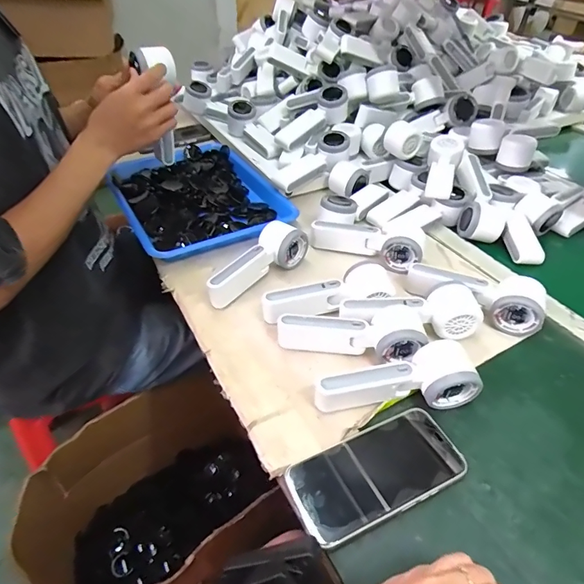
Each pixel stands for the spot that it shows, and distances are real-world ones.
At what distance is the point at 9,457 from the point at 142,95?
3.575ft

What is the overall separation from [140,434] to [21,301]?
0.39 meters

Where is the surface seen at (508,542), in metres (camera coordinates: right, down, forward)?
(0.183, 0.211, 0.349)

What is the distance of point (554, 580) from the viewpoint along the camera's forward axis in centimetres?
33.0

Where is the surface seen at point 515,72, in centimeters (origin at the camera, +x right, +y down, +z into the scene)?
(54.7, -53.7, 101.1)

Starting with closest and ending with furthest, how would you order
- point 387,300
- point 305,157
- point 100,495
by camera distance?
point 387,300 < point 305,157 < point 100,495

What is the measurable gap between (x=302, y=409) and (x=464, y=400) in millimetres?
171

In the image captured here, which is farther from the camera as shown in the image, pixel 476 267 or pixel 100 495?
pixel 100 495

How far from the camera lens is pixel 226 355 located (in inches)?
19.60

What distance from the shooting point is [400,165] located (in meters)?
0.79

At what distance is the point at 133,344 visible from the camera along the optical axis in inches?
27.36

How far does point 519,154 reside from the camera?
763 mm

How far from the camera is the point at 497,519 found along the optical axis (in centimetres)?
36.1

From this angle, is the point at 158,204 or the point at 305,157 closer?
the point at 158,204

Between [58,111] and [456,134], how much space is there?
0.75 metres

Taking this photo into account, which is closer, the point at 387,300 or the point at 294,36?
the point at 387,300

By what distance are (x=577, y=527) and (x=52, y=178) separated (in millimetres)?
671

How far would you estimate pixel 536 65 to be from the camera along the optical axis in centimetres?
100.5

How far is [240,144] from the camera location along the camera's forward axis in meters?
0.86

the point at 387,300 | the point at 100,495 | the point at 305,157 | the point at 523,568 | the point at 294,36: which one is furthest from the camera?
the point at 294,36

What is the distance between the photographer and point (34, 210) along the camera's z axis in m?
0.51

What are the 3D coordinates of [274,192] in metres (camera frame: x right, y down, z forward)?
(-0.030, -0.176, 0.734)

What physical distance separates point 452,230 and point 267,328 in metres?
0.39
